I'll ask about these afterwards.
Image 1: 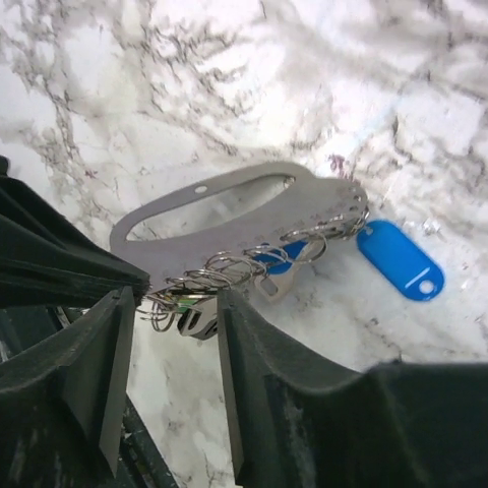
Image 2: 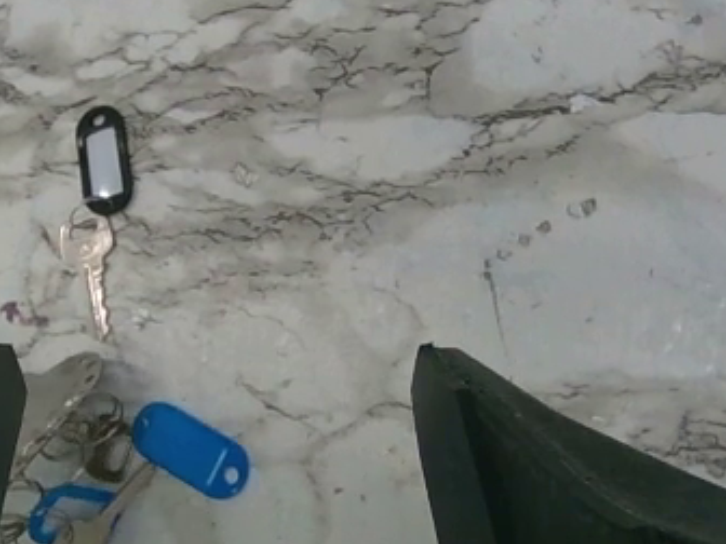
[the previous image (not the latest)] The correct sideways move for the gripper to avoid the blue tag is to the left.
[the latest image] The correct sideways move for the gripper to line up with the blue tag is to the left.
